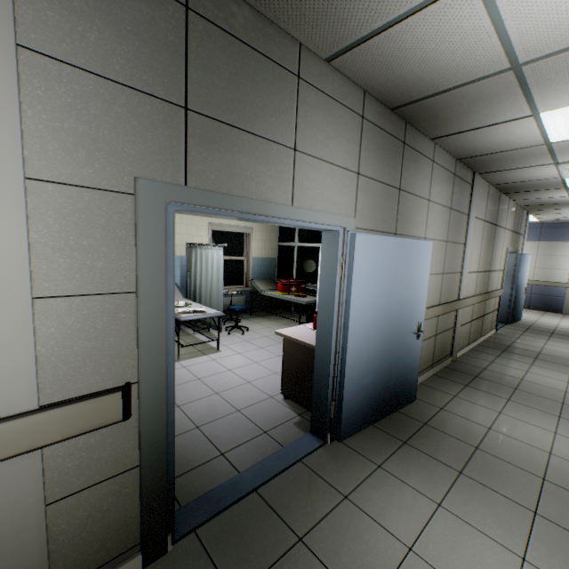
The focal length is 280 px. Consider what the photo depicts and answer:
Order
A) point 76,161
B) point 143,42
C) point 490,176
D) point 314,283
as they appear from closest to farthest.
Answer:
point 76,161, point 143,42, point 490,176, point 314,283

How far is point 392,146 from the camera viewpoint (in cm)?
295

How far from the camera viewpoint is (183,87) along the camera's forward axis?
150 centimetres

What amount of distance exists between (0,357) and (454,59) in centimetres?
317

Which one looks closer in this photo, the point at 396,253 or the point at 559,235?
the point at 396,253

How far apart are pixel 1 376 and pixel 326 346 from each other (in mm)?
2202

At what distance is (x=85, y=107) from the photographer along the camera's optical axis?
4.06 feet

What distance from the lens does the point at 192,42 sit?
1.50 m

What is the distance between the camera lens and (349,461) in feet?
8.44

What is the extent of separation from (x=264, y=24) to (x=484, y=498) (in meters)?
3.76

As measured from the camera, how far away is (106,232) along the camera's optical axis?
1346 mm

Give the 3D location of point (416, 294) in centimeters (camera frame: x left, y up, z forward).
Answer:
(-154, -12, 332)

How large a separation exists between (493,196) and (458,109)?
3976mm

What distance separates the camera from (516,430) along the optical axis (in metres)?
3.16

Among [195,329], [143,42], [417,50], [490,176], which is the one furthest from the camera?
[195,329]

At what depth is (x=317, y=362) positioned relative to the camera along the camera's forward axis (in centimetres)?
280

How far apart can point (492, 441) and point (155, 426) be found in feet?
10.8

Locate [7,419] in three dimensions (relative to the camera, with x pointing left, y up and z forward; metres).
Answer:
(1.12, -0.55, 1.15)

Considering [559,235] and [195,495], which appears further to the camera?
[559,235]

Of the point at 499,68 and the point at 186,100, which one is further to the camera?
the point at 499,68

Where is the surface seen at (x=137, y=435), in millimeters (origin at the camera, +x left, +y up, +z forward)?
(807, -827, 1561)

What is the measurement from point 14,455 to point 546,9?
3.47 meters

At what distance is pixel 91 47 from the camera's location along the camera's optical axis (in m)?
1.23
